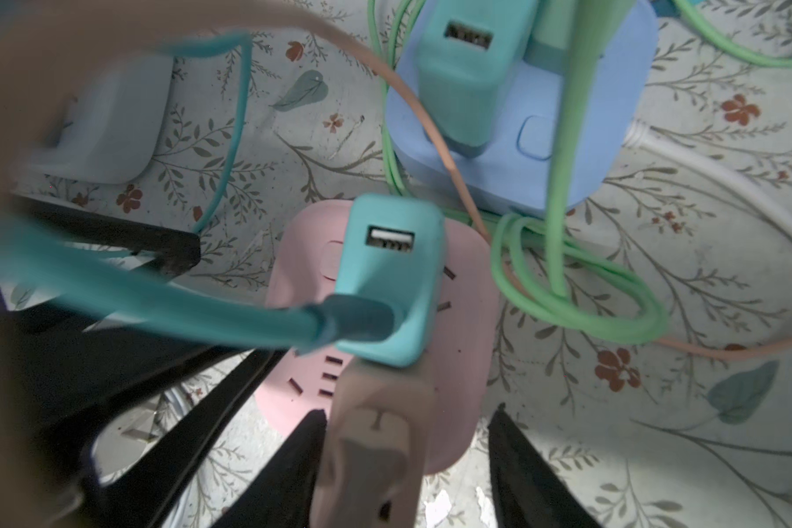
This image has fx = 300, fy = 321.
<question>For someone facing the camera, would it be right to tell them the blue socket is on their left compared to the teal plug at x=388, y=274?
1: yes
2: no</question>
<answer>1</answer>
<question>Suppose the teal plug at x=388, y=274 and the blue socket traded spots. Would the teal plug at x=388, y=274 then be nearer the camera than the blue socket?
1: no
2: yes</question>
<answer>1</answer>
<question>Is 'go left' good advice for getting the gripper to the blue socket, judging by the camera view?
1: no
2: yes</question>
<answer>1</answer>
<question>Sorting items by how far they are from the camera, closest first, does the teal plug at x=388, y=274 come after the blue socket?
1: no
2: yes</question>
<answer>1</answer>
